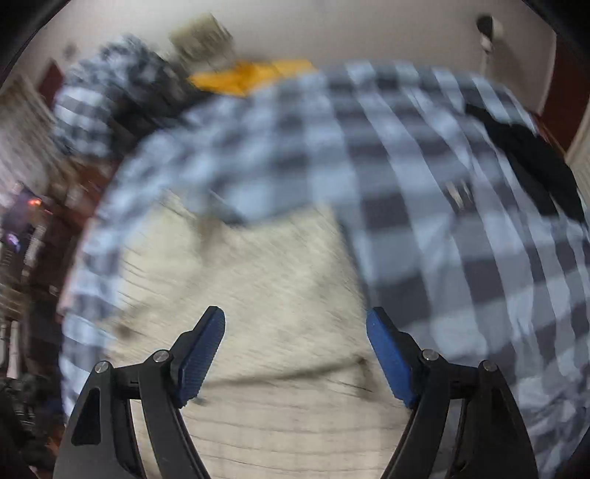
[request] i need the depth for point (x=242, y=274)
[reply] Approximately 261mm
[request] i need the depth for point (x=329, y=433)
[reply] Approximately 185mm
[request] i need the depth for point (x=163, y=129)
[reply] Approximately 559mm
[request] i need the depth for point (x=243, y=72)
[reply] Approximately 467mm
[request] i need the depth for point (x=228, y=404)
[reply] Approximately 215mm
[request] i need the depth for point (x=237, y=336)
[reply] Approximately 238mm
